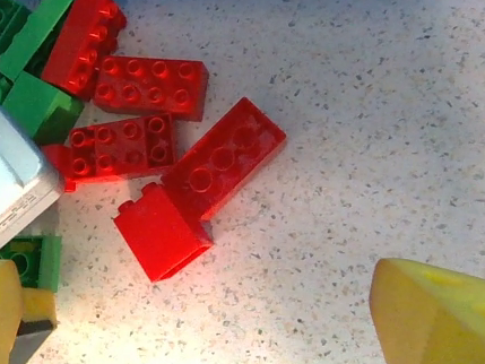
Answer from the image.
(1) Suppose two grippers wait at opposite side edges of the image. Which one, left or right, has the longer reach to the green brick at (46, 113)?
Solution: Right
(2) If this photo is mirrored horizontally, which side of the red block at (165, 239) will the green brick at (46, 113) be on, right or left?
Solution: Right
